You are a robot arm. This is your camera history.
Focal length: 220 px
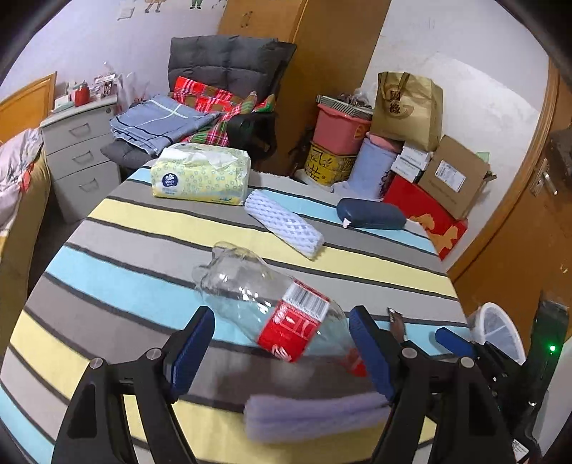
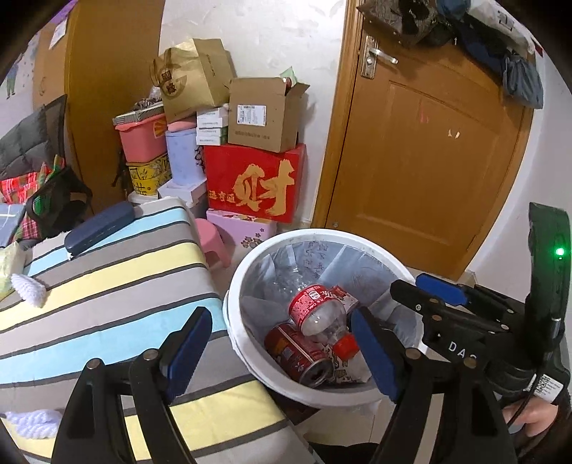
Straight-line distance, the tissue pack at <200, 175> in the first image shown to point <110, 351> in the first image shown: 22.1 centimetres.
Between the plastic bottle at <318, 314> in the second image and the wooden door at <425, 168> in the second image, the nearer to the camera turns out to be the plastic bottle.
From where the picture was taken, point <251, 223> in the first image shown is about 27.6 centimetres away.
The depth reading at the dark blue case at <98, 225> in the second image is 26.2 centimetres.
